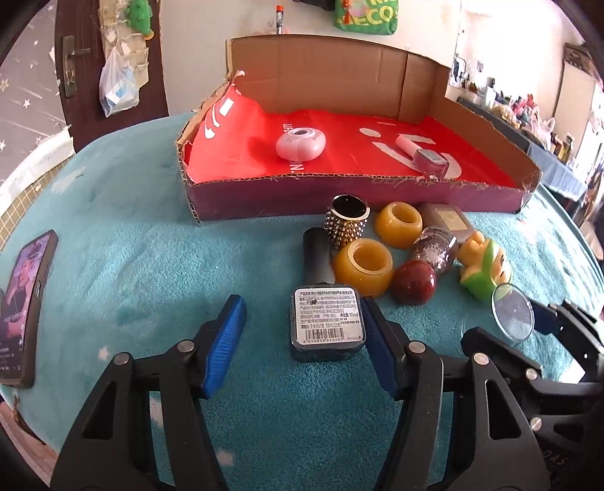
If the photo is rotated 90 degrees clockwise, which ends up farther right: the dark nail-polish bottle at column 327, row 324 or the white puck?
the white puck

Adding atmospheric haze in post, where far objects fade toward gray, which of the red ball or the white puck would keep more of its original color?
the red ball

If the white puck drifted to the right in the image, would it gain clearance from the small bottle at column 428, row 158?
no

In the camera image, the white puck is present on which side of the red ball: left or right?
left

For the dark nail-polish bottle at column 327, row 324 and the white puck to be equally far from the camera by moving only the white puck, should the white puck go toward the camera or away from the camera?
toward the camera

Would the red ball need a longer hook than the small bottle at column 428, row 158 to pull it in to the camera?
no

